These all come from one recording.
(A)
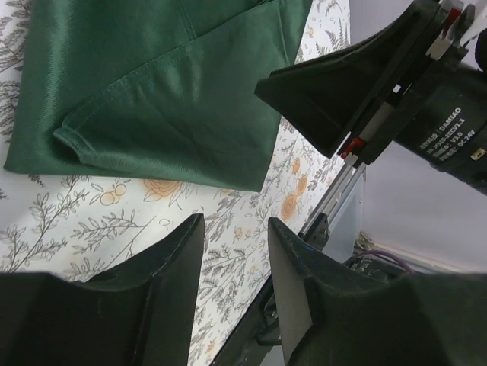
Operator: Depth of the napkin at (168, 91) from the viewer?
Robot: 205 millimeters
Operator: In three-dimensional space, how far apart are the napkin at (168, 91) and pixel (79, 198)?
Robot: 90 millimeters
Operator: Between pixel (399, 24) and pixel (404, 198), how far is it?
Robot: 564 millimeters
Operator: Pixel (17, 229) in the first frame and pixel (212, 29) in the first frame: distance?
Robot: 186 millimeters
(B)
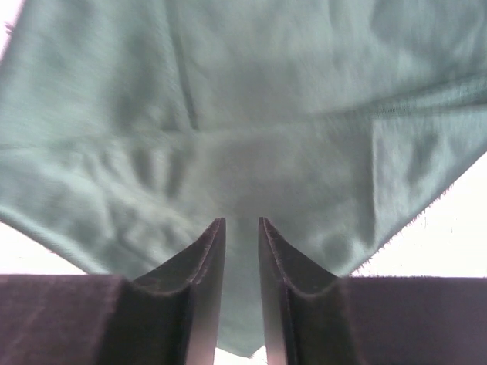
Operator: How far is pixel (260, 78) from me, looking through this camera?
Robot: 162 millimeters
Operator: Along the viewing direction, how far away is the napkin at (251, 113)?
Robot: 168 millimeters
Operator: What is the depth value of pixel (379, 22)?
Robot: 148 millimeters
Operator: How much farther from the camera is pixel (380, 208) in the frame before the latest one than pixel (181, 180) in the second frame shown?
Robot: 499 millimeters
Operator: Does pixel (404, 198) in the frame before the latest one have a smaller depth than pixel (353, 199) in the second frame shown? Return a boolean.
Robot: false
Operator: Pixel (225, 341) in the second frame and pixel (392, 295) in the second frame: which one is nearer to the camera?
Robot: pixel (392, 295) in the second frame
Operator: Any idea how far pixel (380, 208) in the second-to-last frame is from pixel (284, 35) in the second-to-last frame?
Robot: 530 millimeters
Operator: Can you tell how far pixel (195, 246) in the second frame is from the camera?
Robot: 104 millimeters
